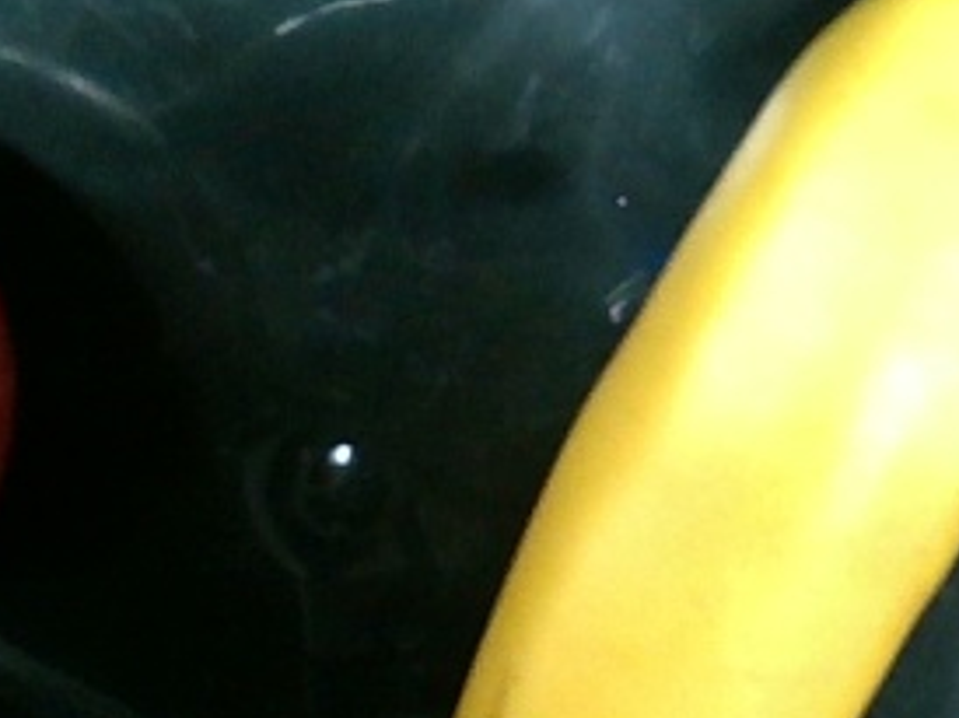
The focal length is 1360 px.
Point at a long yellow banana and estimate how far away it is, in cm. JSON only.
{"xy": [859, 334], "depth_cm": 10.9}
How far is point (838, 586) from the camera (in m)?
0.113
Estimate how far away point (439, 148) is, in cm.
14.3
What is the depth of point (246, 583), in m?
0.155
